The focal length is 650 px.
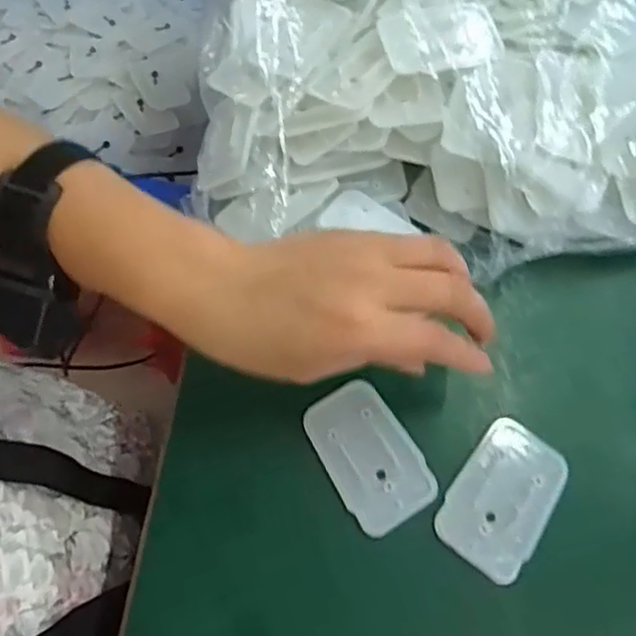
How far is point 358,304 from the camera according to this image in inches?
10.93

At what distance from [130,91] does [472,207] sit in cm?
37.5

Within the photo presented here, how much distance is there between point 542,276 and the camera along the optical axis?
387mm

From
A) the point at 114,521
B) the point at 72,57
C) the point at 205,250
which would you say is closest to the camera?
the point at 205,250

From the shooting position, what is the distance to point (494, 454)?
0.354 meters

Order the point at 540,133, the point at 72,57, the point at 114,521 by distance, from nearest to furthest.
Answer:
the point at 540,133 < the point at 114,521 < the point at 72,57

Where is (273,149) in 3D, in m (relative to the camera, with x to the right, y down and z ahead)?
(-0.026, -0.100, 0.377)

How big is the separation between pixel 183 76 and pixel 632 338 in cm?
45.1

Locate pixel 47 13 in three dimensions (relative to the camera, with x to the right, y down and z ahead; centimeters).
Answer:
(-28.5, -31.9, 63.8)

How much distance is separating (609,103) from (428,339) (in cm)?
16.5

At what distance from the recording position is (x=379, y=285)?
28.3 centimetres

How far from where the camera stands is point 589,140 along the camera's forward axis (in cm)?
32.9

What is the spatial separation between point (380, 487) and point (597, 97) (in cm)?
23.2

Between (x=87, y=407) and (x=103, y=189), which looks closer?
(x=103, y=189)

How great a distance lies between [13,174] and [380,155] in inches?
7.96

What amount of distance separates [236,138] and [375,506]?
21.4 centimetres

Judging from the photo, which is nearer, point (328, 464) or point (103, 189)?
point (103, 189)

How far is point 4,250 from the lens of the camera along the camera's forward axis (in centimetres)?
31.5

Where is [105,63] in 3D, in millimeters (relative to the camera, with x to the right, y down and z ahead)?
(-209, -250, 606)

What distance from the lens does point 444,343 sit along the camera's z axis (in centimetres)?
29.5

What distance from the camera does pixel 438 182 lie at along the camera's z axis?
1.229ft

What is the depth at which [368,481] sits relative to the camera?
0.349 metres
